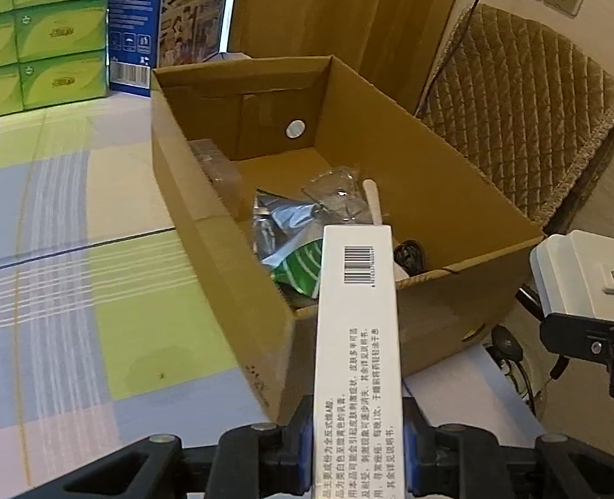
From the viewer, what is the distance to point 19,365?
313 mm

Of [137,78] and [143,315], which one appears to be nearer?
[143,315]

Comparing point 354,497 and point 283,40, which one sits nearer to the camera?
point 354,497

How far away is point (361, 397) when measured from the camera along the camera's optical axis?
127mm

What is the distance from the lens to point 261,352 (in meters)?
0.284

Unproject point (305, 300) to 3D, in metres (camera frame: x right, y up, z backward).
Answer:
(-0.001, -0.032, -0.288)

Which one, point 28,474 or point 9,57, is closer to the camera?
point 28,474

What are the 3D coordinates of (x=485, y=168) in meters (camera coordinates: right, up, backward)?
(0.342, 0.163, -0.852)

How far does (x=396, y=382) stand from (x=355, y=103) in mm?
416

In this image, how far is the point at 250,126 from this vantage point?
523 millimetres

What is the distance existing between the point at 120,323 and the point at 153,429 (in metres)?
0.102

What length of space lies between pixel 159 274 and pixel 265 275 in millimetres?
202

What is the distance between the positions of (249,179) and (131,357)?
0.255m

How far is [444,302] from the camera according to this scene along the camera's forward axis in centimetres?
29.3

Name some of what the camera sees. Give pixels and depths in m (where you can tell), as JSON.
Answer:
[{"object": "blue milk carton", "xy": [170, 2], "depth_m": 0.574}, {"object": "long white medicine box", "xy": [361, 347], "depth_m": 0.139}, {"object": "adapter", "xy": [587, 277], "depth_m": 0.191}, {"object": "open cardboard box", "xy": [369, 83]}]

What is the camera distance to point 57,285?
37.9 cm

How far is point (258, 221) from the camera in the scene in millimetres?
399

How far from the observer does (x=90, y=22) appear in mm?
536
